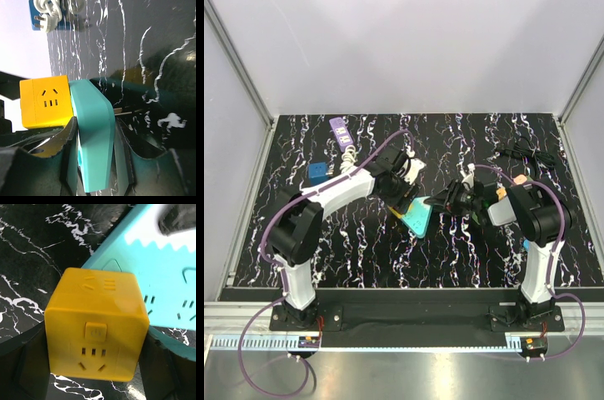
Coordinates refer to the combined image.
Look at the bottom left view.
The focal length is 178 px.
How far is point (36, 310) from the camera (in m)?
0.20
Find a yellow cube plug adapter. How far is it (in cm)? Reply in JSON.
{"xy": [97, 329], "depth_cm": 9.7}
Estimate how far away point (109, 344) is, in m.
0.10
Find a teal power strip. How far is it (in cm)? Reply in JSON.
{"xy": [171, 285], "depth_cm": 14.8}
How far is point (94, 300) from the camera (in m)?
0.10
